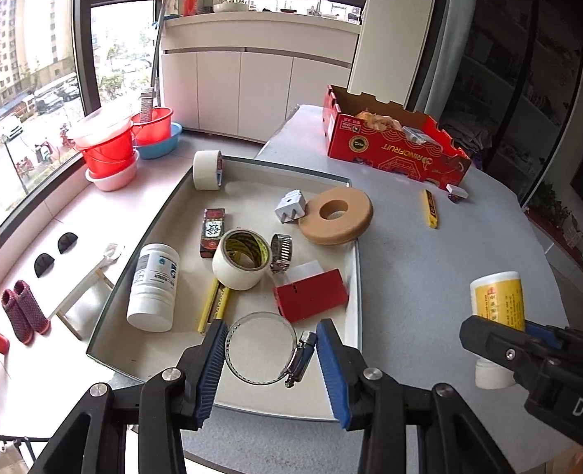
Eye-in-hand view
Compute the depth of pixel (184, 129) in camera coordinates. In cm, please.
152.1 cm.
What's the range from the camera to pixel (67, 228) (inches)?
34.5 in.
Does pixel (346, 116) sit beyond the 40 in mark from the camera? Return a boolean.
False
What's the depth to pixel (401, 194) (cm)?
40.0 cm.
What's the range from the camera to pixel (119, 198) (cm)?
105.4 cm.
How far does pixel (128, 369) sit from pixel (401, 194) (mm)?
443 mm.
